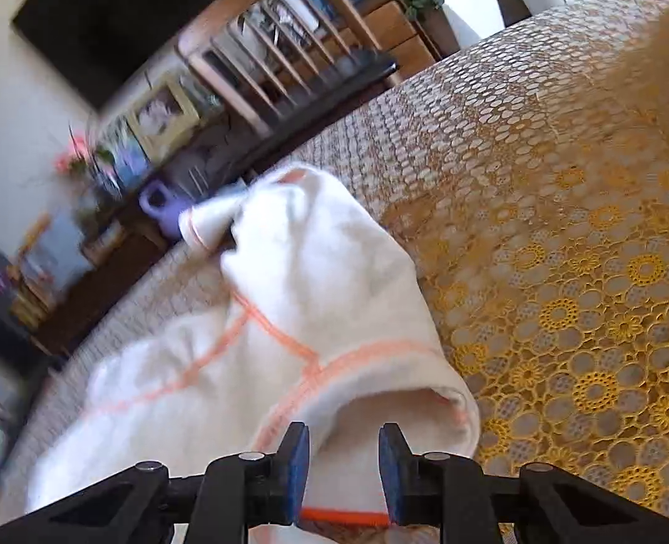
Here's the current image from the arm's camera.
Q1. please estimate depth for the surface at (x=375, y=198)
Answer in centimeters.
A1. Its depth is about 38.4 centimeters.

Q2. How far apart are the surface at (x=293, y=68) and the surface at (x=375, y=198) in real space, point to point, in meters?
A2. Around 1.250 meters, point to point.

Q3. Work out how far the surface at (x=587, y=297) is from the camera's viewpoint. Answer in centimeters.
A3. It's 19.3 centimeters away.

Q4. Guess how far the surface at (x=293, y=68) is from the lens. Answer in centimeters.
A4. Approximately 145.6 centimeters.

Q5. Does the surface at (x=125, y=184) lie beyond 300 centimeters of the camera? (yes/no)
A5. no

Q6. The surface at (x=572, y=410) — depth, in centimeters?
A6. 16.2 centimeters or so.

